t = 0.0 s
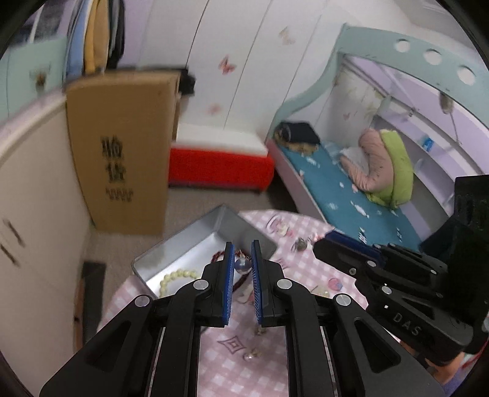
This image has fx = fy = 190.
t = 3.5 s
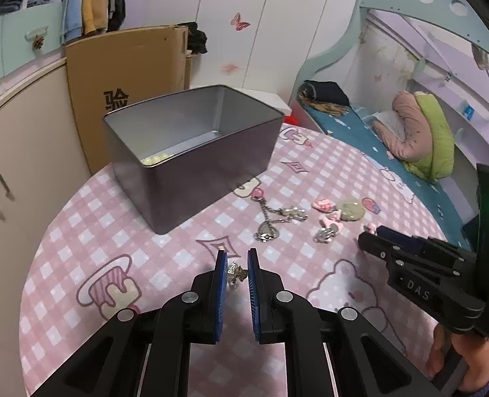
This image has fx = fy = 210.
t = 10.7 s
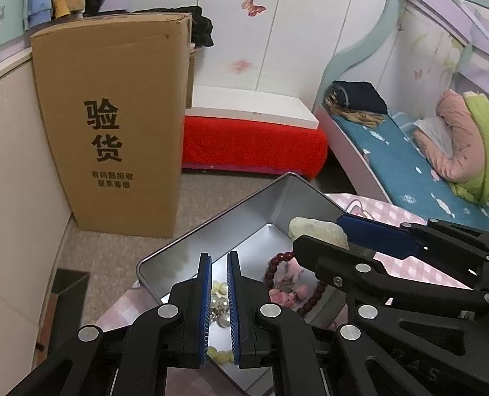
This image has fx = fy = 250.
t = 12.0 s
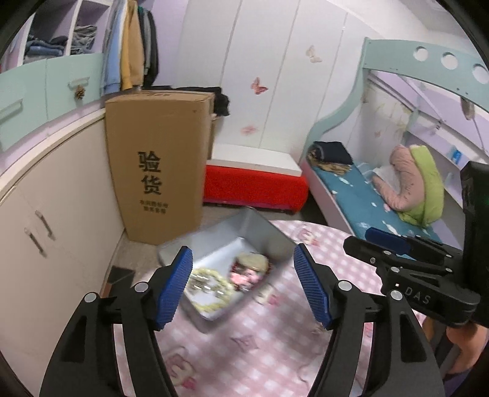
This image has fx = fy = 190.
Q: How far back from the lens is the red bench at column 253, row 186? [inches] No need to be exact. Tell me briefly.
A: Roughly 51 inches.
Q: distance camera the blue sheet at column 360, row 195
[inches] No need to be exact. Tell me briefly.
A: Approximately 45 inches.
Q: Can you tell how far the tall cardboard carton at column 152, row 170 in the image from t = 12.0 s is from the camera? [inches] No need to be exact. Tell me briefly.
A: 30 inches, roughly.
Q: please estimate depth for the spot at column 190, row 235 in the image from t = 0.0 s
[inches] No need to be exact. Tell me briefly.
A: 9 inches or so.
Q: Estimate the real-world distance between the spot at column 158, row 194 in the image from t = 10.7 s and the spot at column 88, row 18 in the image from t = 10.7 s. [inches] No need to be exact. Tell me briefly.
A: roughly 29 inches
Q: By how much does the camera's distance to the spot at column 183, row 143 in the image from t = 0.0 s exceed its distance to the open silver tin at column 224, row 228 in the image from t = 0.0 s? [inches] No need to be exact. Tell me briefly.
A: Approximately 33 inches.
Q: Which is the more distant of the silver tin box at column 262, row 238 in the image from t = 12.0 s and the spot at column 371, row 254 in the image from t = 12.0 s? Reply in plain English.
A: Looks like the silver tin box at column 262, row 238 in the image from t = 12.0 s.
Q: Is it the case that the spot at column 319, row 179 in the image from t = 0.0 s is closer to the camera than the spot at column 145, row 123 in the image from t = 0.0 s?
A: No.
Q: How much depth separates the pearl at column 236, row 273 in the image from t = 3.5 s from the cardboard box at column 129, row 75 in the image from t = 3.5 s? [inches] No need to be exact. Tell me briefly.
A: by 16 inches
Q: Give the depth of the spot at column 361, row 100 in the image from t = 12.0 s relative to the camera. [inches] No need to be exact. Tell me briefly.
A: Estimated at 48 inches.
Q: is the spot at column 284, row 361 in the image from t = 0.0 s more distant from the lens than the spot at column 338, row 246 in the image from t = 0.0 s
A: Yes.
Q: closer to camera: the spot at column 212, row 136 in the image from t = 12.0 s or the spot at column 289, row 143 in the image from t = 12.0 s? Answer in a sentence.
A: It looks like the spot at column 212, row 136 in the image from t = 12.0 s is nearer.
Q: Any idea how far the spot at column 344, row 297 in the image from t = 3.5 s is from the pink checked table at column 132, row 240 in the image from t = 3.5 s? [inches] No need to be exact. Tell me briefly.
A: Roughly 7 inches.
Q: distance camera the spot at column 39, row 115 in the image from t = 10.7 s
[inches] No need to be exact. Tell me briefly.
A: Its depth is about 22 inches.
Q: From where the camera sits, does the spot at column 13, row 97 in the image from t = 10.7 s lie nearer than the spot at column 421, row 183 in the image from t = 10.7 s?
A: Yes.
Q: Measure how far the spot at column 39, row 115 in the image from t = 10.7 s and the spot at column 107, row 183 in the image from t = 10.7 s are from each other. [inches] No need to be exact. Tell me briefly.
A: It comes to 14 inches.
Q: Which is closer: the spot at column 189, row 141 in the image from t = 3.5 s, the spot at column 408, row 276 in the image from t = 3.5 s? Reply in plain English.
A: The spot at column 408, row 276 in the image from t = 3.5 s.
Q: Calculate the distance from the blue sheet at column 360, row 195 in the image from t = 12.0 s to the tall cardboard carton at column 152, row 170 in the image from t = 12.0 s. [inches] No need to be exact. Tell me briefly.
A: approx 51 inches
